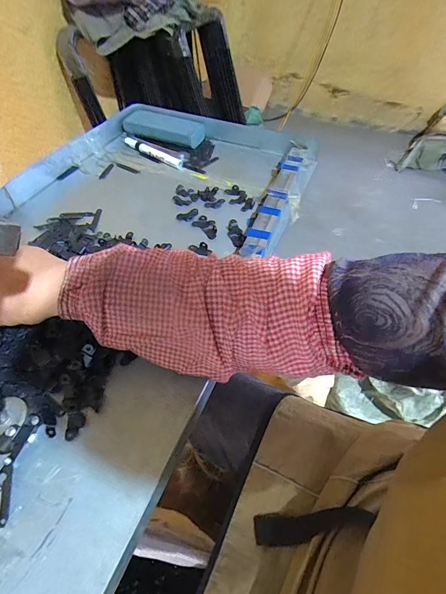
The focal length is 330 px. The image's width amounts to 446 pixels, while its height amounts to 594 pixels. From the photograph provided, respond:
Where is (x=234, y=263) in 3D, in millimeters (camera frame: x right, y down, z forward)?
(10, -31, 307)

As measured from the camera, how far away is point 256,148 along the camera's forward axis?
25.23 inches

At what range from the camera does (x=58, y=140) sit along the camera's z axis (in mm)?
1361

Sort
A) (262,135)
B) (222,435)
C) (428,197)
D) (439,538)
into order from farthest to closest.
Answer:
(428,197)
(262,135)
(222,435)
(439,538)

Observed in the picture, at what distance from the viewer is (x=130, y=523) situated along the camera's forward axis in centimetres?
26.5

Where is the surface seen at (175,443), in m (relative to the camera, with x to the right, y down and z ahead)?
(-0.043, 0.134, 0.303)

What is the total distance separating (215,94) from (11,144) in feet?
3.26

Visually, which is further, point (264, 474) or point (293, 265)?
point (264, 474)

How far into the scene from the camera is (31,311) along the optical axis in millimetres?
307

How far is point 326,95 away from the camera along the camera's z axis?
2.37m

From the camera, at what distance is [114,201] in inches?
21.04

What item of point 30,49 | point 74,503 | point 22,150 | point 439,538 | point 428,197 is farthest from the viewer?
point 428,197

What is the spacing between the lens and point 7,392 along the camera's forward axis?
0.32m

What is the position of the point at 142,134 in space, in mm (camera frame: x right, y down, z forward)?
(-162, -326, 665)

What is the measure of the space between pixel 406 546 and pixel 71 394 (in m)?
0.29

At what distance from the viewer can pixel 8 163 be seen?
121.6 centimetres

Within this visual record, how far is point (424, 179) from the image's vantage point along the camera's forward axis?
1.98 meters

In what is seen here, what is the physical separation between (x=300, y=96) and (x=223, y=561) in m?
2.68

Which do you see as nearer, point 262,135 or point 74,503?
point 74,503

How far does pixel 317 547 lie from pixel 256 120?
6.174 feet

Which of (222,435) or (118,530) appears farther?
(222,435)

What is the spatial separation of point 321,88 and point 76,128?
1.68 meters

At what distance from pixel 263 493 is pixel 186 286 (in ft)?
1.11
